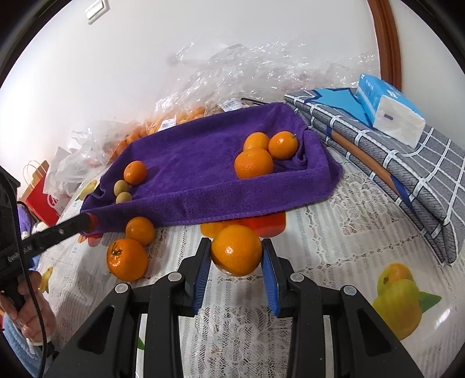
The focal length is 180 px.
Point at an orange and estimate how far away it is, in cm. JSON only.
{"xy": [236, 251], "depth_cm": 9.7}
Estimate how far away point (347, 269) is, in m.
0.109
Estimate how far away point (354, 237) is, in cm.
12.4
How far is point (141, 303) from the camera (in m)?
0.062
